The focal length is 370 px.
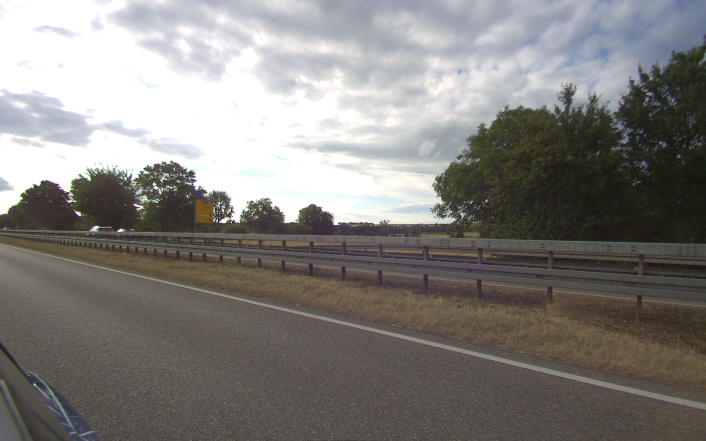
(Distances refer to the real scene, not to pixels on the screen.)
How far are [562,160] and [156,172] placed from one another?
45.8 meters

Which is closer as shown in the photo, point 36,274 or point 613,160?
point 36,274

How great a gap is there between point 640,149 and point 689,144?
8.05 ft

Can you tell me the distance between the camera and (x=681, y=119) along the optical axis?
46.5ft

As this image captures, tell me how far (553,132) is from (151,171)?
47.5 m

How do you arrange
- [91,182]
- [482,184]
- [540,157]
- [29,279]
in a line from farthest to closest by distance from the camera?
1. [91,182]
2. [482,184]
3. [540,157]
4. [29,279]

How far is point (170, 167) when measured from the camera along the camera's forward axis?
4926cm

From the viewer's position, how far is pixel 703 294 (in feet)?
17.0

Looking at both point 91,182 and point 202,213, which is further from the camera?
point 91,182

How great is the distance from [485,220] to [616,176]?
32.8 ft

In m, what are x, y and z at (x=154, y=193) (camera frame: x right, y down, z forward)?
(-26.42, -3.51, 50.29)

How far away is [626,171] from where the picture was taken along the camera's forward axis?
17.3 m

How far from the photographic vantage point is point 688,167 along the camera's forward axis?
47.5 feet

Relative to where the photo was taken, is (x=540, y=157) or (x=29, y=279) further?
(x=540, y=157)

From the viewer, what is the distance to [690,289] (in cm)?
534

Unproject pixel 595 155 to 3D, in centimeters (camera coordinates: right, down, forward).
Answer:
(1224, -306, 1812)

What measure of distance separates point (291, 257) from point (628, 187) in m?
14.6

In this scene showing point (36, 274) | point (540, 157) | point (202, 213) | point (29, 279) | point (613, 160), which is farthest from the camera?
point (202, 213)

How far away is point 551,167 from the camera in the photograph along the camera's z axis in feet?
55.4

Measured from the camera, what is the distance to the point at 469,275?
751 centimetres

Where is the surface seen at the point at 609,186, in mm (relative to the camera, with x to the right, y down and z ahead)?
(11426, -1410, 15973)

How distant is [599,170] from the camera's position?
600 inches

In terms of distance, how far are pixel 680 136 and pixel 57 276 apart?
2407cm
